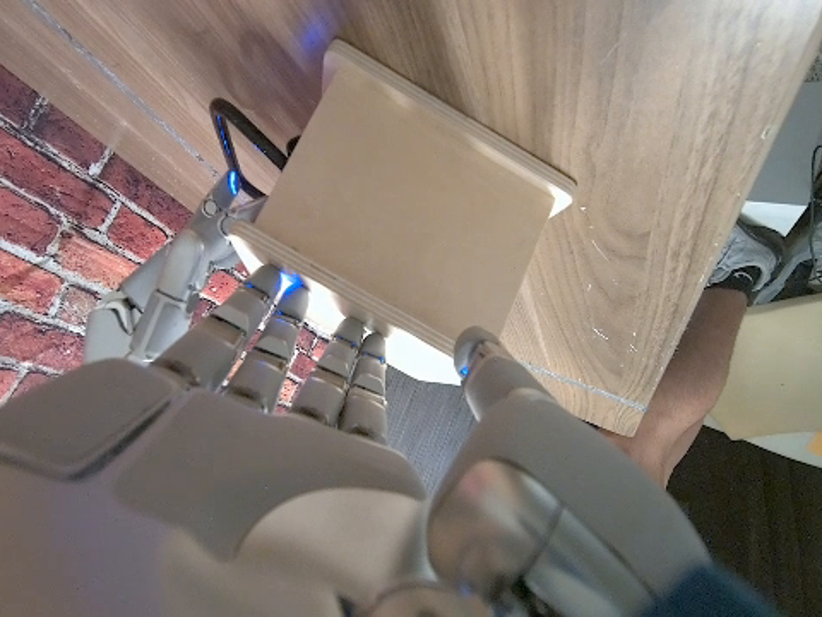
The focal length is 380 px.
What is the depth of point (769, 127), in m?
0.143
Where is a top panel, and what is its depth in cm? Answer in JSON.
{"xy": [411, 213], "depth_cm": 18.6}
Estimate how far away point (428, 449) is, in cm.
224.1
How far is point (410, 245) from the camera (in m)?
0.183
